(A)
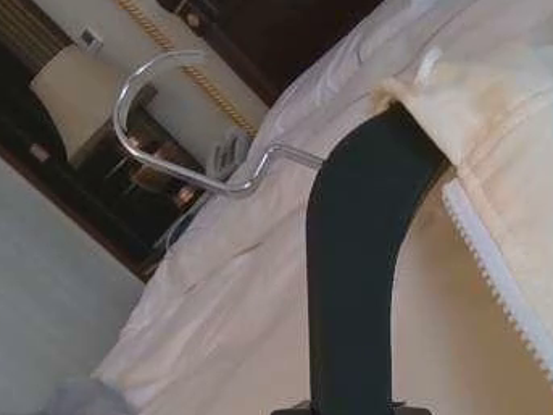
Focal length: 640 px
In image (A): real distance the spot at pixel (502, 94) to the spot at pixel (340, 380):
0.119 m
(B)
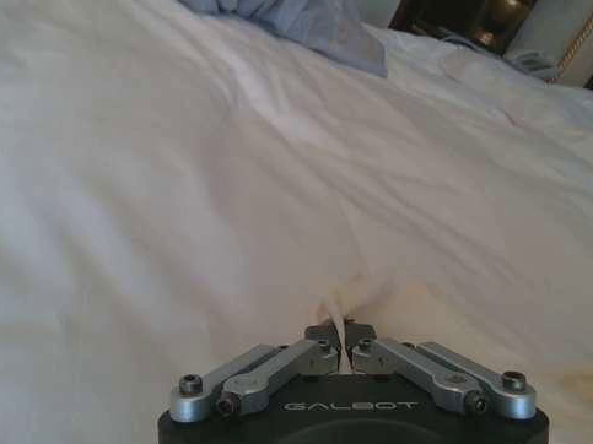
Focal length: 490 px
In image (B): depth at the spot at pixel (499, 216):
0.481 m
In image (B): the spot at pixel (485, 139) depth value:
0.733 m
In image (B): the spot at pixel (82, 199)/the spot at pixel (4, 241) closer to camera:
the spot at pixel (4, 241)
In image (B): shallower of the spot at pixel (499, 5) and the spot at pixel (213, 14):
the spot at pixel (213, 14)
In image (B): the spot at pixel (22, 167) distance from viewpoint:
0.246 m
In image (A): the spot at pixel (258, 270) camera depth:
0.862 m
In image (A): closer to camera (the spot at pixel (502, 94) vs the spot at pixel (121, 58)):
the spot at pixel (502, 94)
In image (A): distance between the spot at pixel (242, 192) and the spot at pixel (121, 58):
1.637 m
